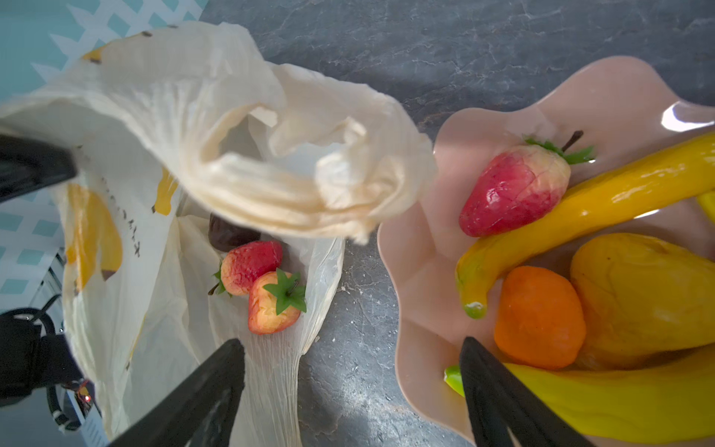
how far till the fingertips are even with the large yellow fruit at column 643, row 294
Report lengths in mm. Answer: 40 mm from the fingertips.
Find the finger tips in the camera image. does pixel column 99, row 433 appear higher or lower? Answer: In the camera image, pixel column 99, row 433 appears lower than the finger tips.
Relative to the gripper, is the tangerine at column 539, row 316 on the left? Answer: No
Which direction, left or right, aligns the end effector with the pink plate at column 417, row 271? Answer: Looks like right.
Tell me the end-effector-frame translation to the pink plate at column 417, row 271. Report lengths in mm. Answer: In the end effector's own frame, reaching the pink plate at column 417, row 271 takes a move of 51 mm to the right, 38 mm down and 100 mm forward.
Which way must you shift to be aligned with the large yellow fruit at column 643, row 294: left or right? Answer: The answer is right.
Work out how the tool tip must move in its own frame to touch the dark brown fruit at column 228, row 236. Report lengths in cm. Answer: Shift 14.4 cm to the left, 5.9 cm down and 18.4 cm forward.
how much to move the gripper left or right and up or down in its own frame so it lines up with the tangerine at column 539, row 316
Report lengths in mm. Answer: In the gripper's own frame, pointing the fingers straight at the tangerine at column 539, row 316 calls for a shift of 113 mm to the right and 31 mm down.
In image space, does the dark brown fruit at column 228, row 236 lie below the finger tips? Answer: No.
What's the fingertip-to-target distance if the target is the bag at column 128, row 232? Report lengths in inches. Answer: It measures 7.1 in.
